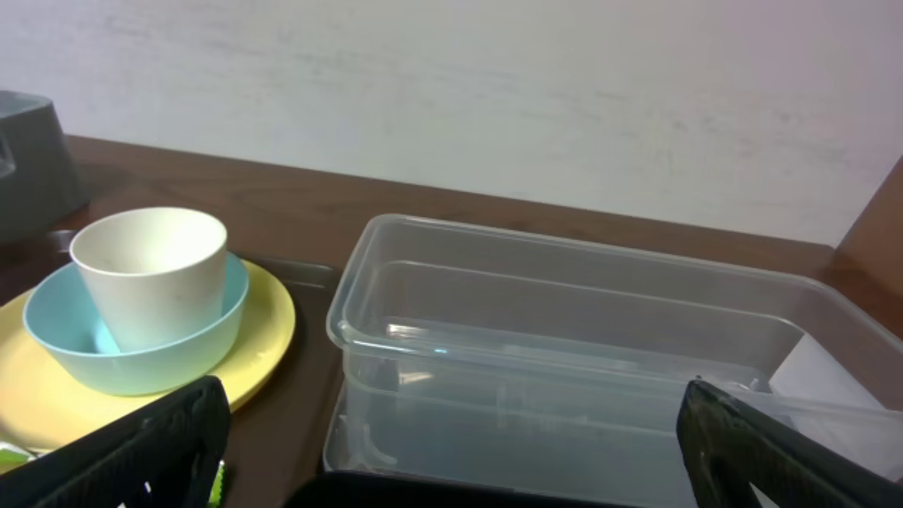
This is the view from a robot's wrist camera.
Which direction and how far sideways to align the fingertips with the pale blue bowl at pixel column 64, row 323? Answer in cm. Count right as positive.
-22.7

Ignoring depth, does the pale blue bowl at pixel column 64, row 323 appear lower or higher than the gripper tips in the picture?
higher

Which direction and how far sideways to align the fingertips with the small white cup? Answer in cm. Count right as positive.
-18.5

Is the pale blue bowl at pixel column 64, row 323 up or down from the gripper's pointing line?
down

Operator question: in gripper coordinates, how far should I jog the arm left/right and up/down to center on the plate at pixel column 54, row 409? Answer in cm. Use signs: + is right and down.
-21.9, 11.4

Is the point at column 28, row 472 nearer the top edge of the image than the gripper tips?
no

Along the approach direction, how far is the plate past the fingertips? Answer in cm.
12.0

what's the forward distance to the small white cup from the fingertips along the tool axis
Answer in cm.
18.1

